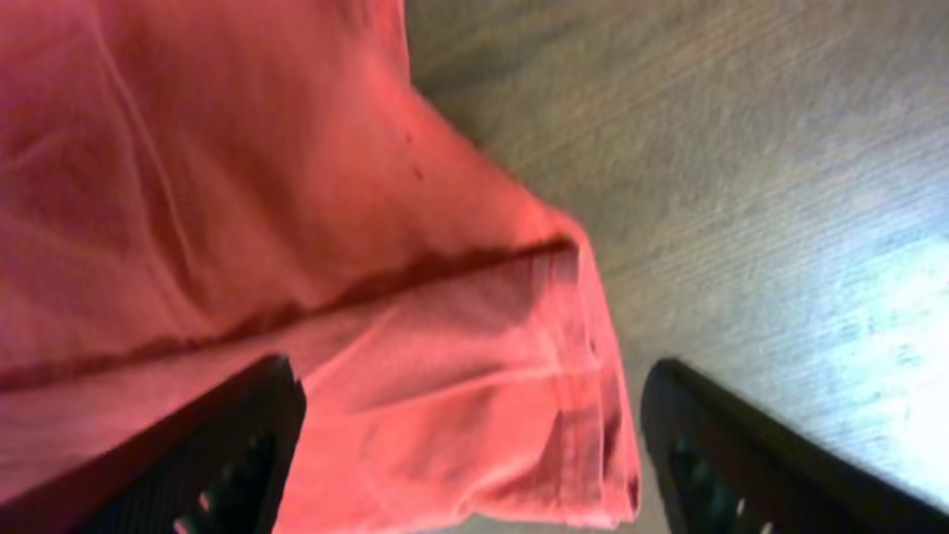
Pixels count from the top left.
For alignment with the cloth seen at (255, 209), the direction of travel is left.
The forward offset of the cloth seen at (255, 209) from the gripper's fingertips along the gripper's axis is 109 millimetres.
